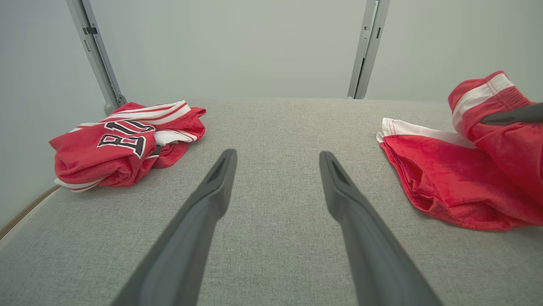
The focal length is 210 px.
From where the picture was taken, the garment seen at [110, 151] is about 8.7 inches away.
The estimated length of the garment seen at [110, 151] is 9.7 inches.
